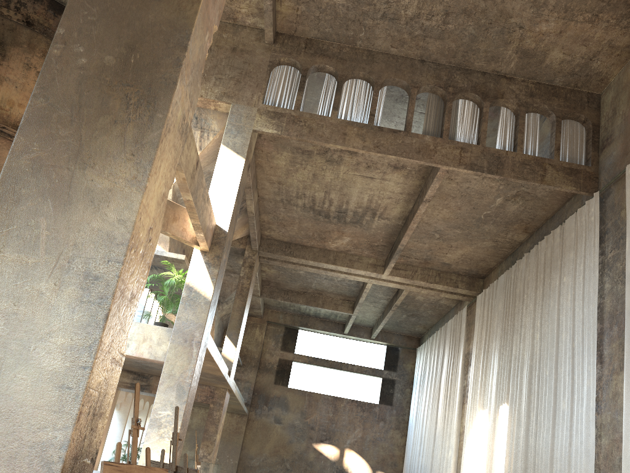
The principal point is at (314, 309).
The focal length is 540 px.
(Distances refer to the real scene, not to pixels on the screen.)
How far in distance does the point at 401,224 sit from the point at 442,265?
126 inches

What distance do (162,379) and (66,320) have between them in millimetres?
6930

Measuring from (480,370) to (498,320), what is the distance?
1.75 metres

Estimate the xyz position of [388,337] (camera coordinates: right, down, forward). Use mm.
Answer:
(3823, 1429, 28111)

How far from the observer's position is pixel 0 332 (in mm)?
3761

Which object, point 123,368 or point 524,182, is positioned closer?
point 524,182

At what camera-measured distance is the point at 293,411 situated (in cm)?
2706

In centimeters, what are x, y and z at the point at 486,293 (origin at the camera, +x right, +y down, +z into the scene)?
(582, -55, 1831)

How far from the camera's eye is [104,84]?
14.3 feet

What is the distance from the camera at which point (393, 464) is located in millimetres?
26645

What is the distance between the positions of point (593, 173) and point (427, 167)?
3.77m

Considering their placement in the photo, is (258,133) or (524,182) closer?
(524,182)

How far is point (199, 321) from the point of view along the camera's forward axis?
10886 mm

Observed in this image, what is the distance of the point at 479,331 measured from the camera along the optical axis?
1828cm

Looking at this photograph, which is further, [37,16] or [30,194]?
[37,16]

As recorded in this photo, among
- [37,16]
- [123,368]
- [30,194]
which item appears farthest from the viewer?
[123,368]

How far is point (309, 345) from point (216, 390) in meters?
39.5

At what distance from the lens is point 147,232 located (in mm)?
4363

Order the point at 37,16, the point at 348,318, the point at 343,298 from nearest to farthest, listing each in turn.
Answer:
the point at 37,16 → the point at 343,298 → the point at 348,318

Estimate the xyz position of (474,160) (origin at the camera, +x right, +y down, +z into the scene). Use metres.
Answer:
(3.63, -3.40, 12.34)

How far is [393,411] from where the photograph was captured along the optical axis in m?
27.4

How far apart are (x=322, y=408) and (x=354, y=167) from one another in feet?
51.8

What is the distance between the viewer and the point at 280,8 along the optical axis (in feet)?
40.5
